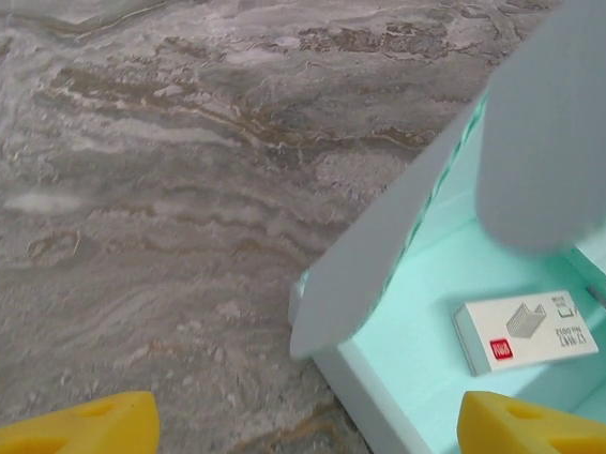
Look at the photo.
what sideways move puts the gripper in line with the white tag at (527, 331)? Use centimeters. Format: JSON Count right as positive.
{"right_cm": 9.6}
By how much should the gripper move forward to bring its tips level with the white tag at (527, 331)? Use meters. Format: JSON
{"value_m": 0.083}
